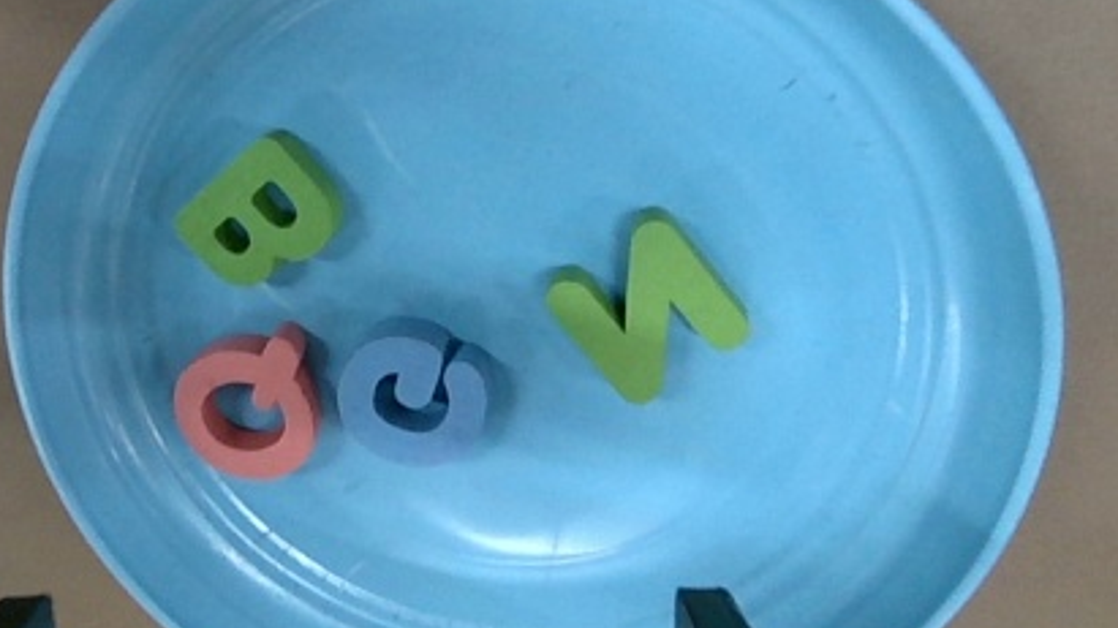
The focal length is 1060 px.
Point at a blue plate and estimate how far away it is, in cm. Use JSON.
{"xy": [920, 477], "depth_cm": 20.4}
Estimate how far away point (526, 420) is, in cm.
22.3
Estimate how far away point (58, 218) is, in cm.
20.5
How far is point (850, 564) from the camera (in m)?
0.214
